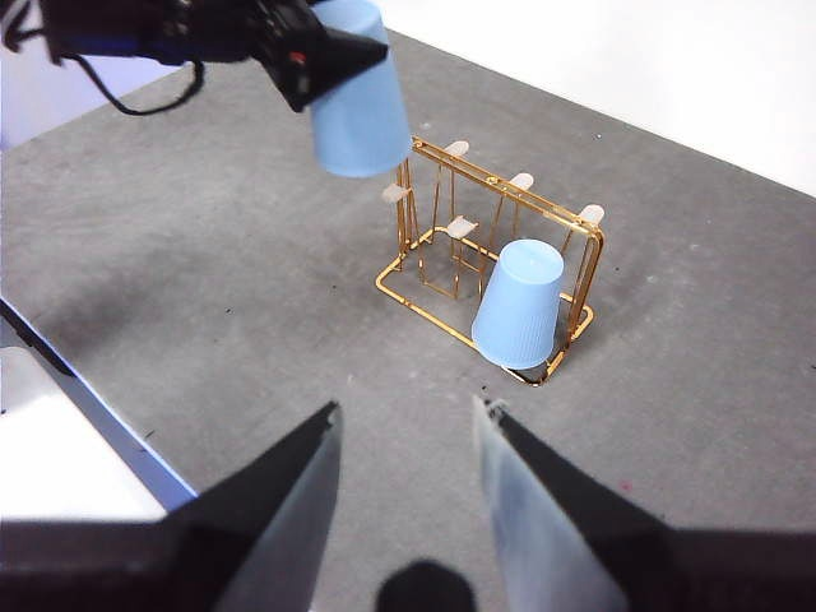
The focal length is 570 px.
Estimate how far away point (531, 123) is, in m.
0.86
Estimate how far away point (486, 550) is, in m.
0.49
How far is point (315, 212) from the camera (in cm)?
74.3
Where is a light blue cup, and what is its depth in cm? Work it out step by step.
Pixel: (514, 324)
Edge pixels: (508, 368), (525, 240)
Apparent size = √((525 - 508)² + (368 - 240)²) = 129 px
True size ≈ 12.4 cm
Distance from the camera = focal length · true size / apparent size = 570 · 12.4 / 129 = 54.8 cm
